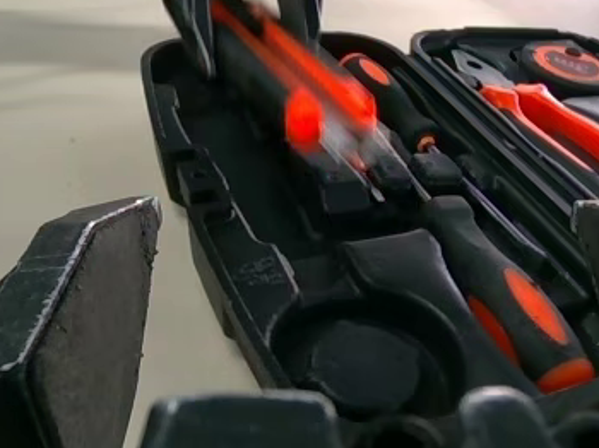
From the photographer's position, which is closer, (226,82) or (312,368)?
(312,368)

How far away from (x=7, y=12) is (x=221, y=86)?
163 millimetres

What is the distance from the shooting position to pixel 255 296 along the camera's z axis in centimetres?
20.7

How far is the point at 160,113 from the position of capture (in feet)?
0.876

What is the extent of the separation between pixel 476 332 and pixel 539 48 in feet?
0.835

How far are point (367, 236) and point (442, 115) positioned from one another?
0.092m

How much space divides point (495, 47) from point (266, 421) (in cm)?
39.4

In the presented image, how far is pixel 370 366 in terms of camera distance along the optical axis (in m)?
0.201

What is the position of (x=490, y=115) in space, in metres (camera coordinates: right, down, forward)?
(0.089, -0.051, 0.311)

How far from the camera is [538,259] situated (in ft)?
0.800

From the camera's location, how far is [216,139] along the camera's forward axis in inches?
11.13

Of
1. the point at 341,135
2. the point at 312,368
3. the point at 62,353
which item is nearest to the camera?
the point at 62,353

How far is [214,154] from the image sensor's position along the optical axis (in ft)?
0.908

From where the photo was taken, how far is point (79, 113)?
0.977 feet

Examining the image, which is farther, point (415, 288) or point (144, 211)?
point (415, 288)

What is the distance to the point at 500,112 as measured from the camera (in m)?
0.320

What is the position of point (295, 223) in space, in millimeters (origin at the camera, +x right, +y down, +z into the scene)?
(-1, -1, 259)

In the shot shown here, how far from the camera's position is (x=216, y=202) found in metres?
0.236

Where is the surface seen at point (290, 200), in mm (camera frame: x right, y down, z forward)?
(-3, -9, 266)

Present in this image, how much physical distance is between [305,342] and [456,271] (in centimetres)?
6.1

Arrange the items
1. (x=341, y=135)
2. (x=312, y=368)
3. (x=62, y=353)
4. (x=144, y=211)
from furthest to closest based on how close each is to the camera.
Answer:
(x=341, y=135), (x=312, y=368), (x=144, y=211), (x=62, y=353)

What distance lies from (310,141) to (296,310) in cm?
7.8

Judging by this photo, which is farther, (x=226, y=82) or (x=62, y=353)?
(x=226, y=82)
